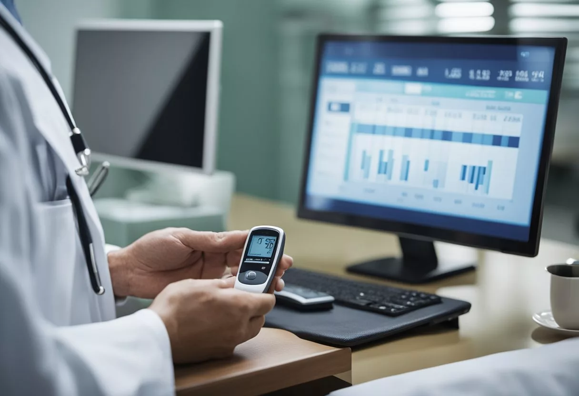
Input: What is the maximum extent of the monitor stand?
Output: 0.25 m.
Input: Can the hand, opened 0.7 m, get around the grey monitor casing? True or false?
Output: True.
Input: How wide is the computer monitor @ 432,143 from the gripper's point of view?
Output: 0.49 m.
